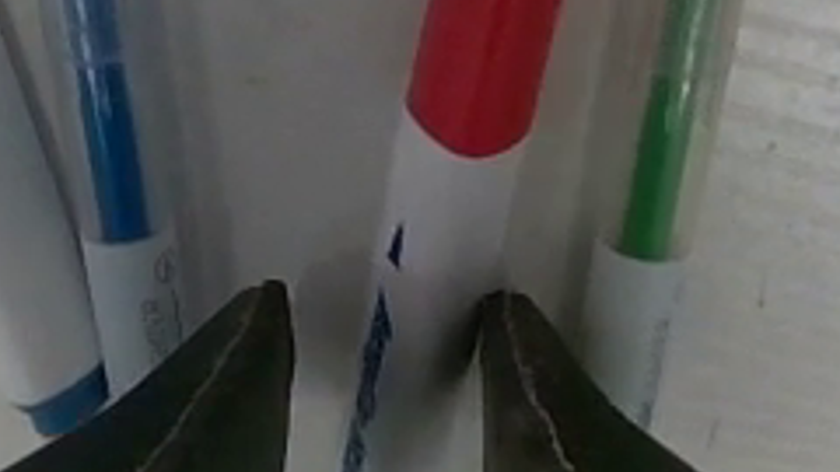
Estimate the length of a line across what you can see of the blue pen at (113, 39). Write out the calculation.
Actual size ≈ 1.0 cm
Opposite edges: (51, 48), (155, 34)
Apparent size = √((155 - 51)² + (48 - 34)²) = 105 px
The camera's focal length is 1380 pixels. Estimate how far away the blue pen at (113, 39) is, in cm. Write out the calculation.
Distance from the camera = focal length × actual size / apparent size = 1380 × 1.0 / 105 = 13.1 cm
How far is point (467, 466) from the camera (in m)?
0.162
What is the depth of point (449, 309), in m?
0.145
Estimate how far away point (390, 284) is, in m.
0.146
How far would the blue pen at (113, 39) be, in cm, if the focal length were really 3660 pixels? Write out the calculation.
Distance from the camera = focal length × actual size / apparent size = 3660 × 1.0 / 105 = 34.9 cm
